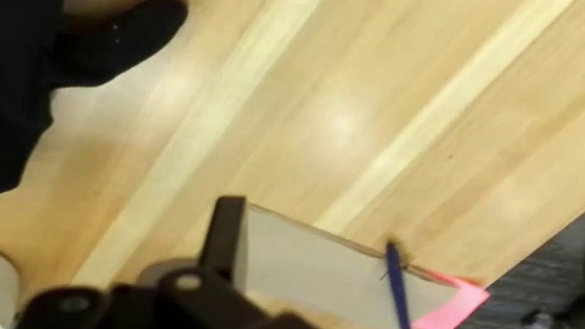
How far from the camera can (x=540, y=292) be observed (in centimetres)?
197.9

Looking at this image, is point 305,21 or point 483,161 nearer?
point 305,21

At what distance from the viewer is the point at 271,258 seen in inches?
19.10

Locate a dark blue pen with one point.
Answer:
[398,292]

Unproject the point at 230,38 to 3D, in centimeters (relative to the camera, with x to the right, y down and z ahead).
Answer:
(-3.5, -7.1, 35.0)

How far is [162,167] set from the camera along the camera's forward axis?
0.408 meters

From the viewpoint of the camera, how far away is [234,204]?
150 mm

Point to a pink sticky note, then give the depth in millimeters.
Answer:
(453,309), 576 millimeters

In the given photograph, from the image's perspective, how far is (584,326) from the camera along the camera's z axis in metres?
2.033

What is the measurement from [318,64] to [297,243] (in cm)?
16.2

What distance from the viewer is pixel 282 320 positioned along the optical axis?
97 millimetres

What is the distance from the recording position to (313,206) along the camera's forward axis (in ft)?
1.494

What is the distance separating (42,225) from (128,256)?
66 mm

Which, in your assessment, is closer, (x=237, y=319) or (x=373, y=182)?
(x=237, y=319)

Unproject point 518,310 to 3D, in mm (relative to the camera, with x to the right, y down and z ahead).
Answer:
(738, 478, 2030)

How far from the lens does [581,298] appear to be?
6.724 ft

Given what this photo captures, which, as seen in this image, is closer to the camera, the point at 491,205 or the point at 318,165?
the point at 318,165

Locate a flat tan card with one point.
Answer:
[313,265]

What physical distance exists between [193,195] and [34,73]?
0.481 ft

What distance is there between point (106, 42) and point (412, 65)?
17.9cm
